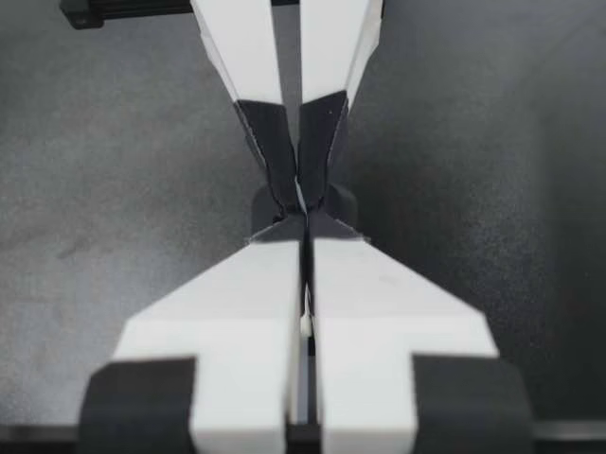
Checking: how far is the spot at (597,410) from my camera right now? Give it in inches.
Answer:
I'd say 12.9 inches.
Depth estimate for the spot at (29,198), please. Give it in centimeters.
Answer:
43.7 centimeters, roughly.
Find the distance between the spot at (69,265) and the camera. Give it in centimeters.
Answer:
Maybe 41.1 centimeters.
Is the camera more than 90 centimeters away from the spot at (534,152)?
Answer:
no
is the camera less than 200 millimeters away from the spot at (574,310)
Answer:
no
